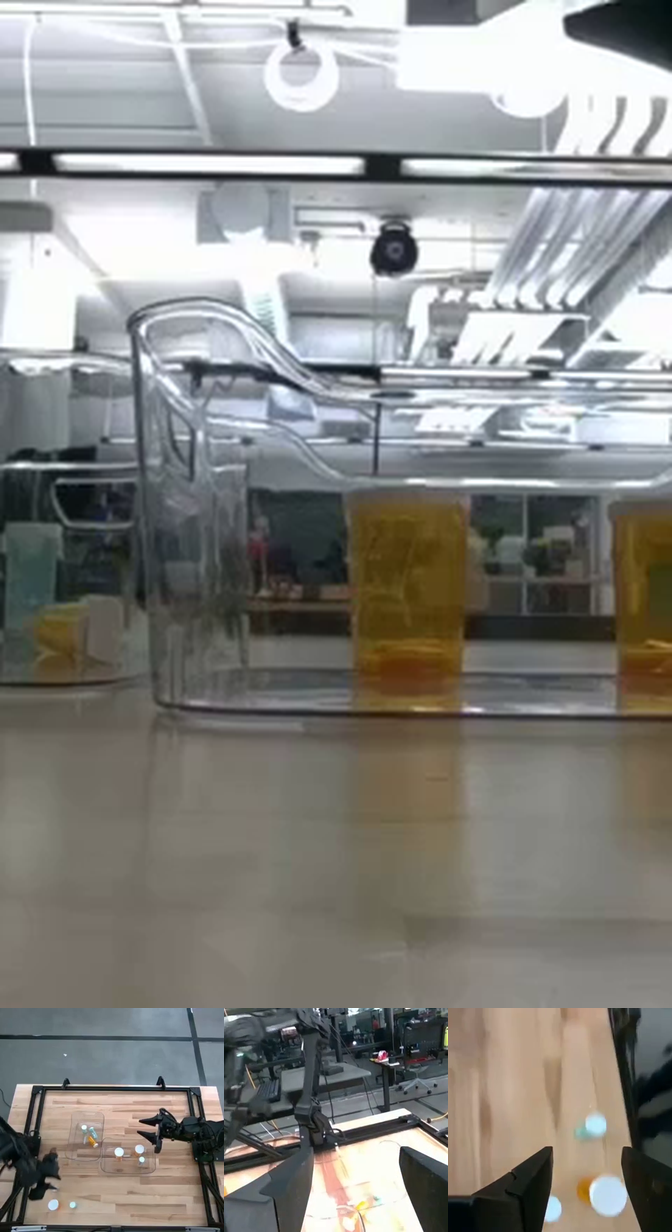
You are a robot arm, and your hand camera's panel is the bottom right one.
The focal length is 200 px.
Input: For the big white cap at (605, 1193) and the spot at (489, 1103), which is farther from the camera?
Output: The spot at (489, 1103).
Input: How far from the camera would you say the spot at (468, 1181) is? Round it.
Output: 0.26 meters.
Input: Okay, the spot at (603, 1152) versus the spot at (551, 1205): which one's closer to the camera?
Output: The spot at (551, 1205).
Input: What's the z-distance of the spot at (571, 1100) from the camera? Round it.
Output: 0.32 meters.
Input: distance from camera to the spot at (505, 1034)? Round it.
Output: 0.32 meters.
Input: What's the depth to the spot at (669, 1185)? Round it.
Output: 0.06 meters.
